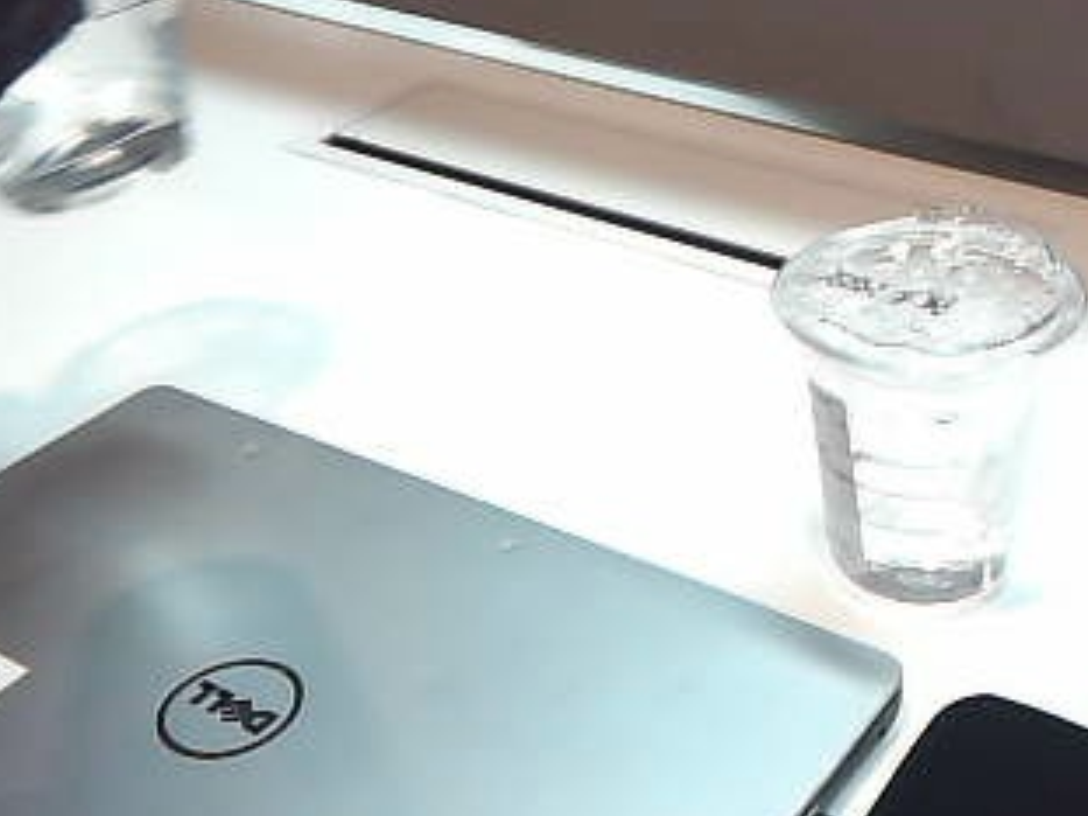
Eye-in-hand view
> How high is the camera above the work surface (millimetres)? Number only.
335
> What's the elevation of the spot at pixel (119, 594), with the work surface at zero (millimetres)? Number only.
20
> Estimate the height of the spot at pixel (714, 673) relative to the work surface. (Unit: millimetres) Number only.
20
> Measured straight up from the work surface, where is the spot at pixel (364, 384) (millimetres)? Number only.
0
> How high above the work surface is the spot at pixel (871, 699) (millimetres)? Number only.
20
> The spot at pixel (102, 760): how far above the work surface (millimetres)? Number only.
19
